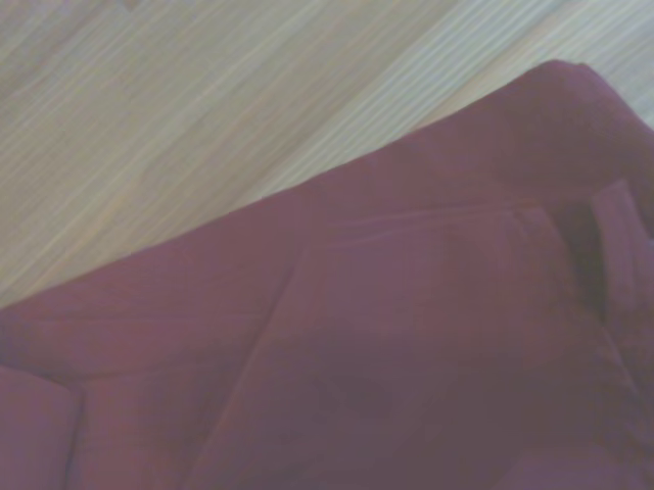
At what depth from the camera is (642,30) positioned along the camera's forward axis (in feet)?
0.549

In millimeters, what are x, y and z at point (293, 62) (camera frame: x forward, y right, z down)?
(194, -10, -57)

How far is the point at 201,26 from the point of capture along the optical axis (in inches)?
8.07

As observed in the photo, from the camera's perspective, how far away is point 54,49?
220 millimetres

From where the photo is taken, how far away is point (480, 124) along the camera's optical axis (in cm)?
17.9

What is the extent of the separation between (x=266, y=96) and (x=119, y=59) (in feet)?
0.182

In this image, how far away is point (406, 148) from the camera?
0.183 meters

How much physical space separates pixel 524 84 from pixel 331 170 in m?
0.060

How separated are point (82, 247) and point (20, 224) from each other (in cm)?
2.6

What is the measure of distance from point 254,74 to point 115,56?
5.1 centimetres

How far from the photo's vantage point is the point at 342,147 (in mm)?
186

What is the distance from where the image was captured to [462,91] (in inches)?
7.04

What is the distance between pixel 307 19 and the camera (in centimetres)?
19.5

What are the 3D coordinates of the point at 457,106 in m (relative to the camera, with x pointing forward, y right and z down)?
(0.179, 0.037, -0.040)

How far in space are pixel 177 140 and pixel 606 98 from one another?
0.415 feet

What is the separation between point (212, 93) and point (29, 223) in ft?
0.249

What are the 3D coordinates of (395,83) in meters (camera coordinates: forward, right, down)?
(0.185, 0.021, -0.049)

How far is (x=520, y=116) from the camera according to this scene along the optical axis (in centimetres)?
17.8
